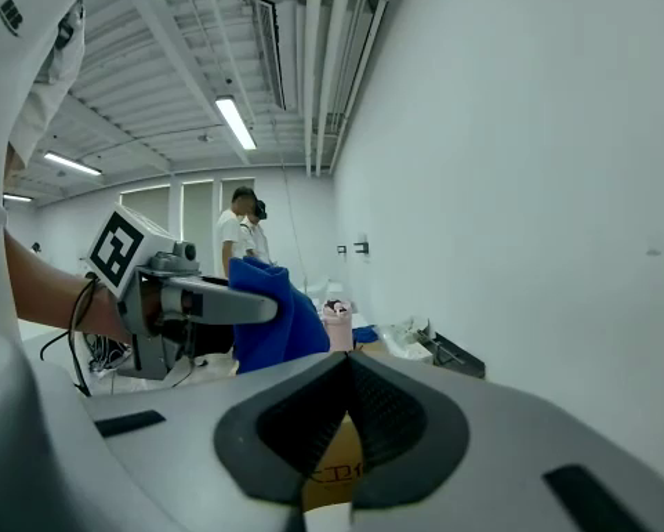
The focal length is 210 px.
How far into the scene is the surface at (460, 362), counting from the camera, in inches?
around 25.6 inches
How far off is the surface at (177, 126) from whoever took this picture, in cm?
around 244.7 centimeters
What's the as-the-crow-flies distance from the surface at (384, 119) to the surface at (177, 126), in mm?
around 3283 millimeters
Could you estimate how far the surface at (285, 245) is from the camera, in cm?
around 407.9 centimeters
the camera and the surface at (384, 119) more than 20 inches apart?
yes
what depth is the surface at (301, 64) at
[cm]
around 136.4 centimeters
